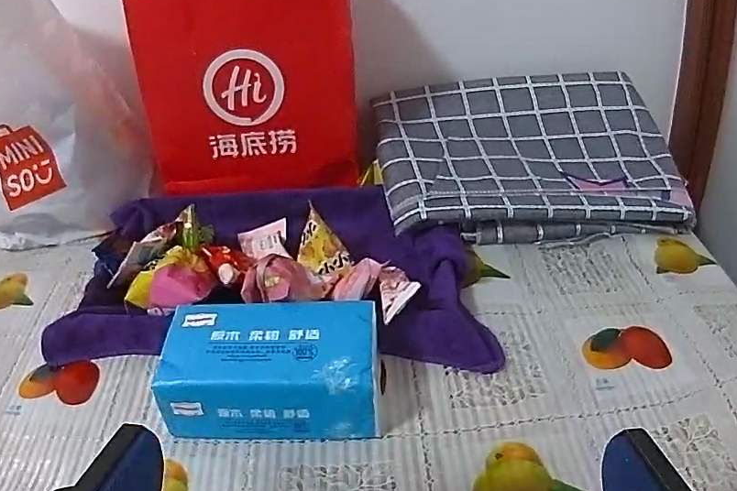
Prompt: Would the gripper need to open less wide for the blue tissue pack than for the grey checked cloth at (537, 157)? Answer in JSON.
Response: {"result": "yes"}

Prompt: Would the blue tissue pack fit inside a box that only just holds the grey checked cloth at (537, 157)? Answer in JSON.
Response: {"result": "yes"}

Prompt: To move the red paper bag at (242, 58) toward the middle of the image, do I slide it left or right? Answer in JSON.
Response: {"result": "right"}

Prompt: Of two statements, 'the blue tissue pack is left of the centre' and 'the blue tissue pack is right of the centre', which is true, the first or the second? Answer in JSON.
Response: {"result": "the first"}

Prompt: If the photo were rotated 360 degrees, which side would the white Miniso bag at (38, 136) end up on, left or right? Answer in JSON.
Response: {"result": "left"}

